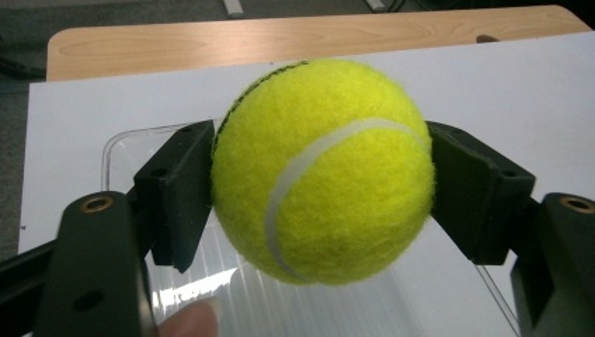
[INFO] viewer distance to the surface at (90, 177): 20 centimeters
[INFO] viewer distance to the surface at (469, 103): 32 centimeters
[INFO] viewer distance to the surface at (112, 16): 125 centimeters
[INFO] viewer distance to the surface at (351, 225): 8 centimeters
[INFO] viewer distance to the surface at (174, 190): 7 centimeters
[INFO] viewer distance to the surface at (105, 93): 24 centimeters
